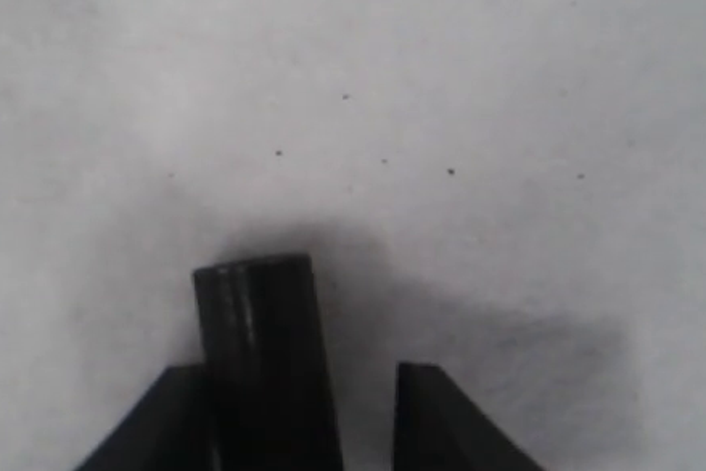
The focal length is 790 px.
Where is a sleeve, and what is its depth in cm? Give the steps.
Location: (267, 376)
Opposite edges: (213, 390), (328, 372)
Size in pixels = sqrt((328 - 213)**2 + (390 - 372)**2) = 116 px
Actual size ~ 1.7 cm
Distance = focal length * actual size / size in pixels = 790 * 1.7 / 116 = 11.6 cm
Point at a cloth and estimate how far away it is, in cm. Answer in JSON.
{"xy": [500, 55], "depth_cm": 13.2}
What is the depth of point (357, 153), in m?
0.129
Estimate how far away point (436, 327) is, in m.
0.130
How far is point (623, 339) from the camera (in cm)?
13.3
